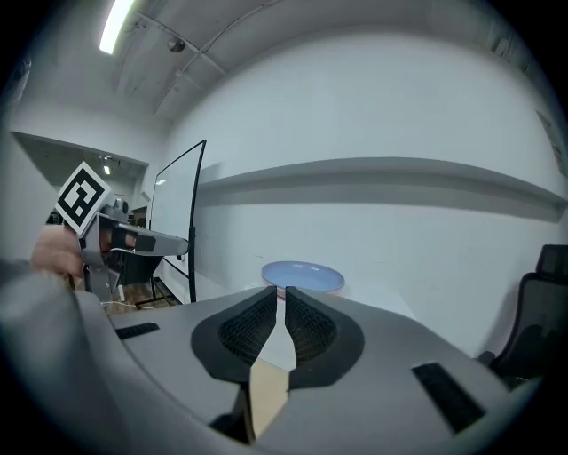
Query: Nearer to camera: pixel (319, 242), or pixel (233, 105)?
1: pixel (319, 242)
2: pixel (233, 105)
Result: 1
Query: Where along the depth axis is pixel (376, 267), counting from the camera?
1: 31.1 inches
2: 21.2 inches
3: 45.7 inches
Result: 2
Query: closest to cam between pixel (192, 228) and pixel (208, 131)?
1: pixel (192, 228)
2: pixel (208, 131)
Result: 1
Query: What's the distance to pixel (271, 154) from the camera position?
1: 26.0 inches
2: 16.7 inches
Result: 1
Query: please estimate depth for pixel (171, 184)
1: 38.4 inches
2: 22.5 inches
3: 65.5 inches
4: 111.7 inches
Result: 1
